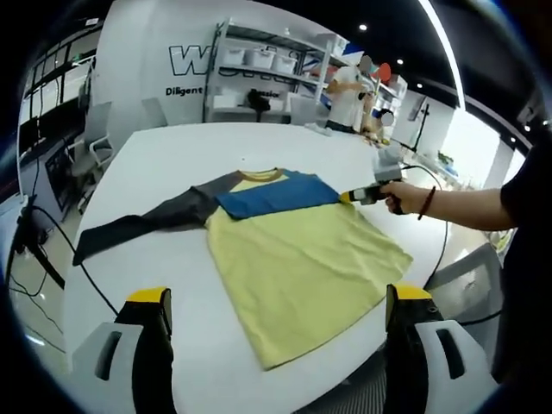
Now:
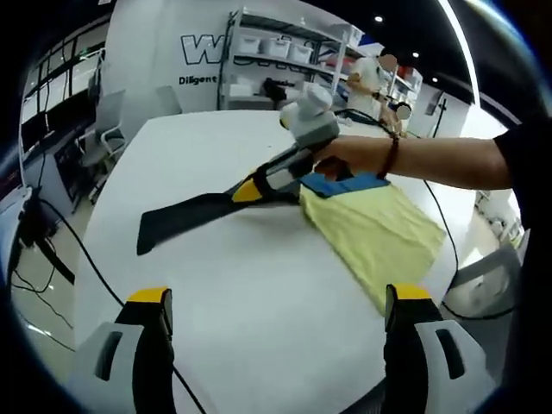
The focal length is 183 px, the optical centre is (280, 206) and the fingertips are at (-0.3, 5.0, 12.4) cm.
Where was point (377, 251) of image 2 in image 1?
[353, 253]
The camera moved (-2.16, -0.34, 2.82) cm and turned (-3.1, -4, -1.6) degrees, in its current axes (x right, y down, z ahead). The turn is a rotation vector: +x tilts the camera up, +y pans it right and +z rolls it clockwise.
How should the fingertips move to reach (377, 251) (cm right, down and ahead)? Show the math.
In image 1: (353, 253)
Lens distortion: too large to triangulate
Estimated depth: about 27.6 cm
Right of the camera: about 16.6 cm
Down from the camera: about 7.7 cm
Offset = (right, down, depth) - fingertips = (16.6, 7.7, 27.6) - (-0.3, 5.0, 12.4) = (16.9, 2.7, 15.2) cm
Between the fingers? no
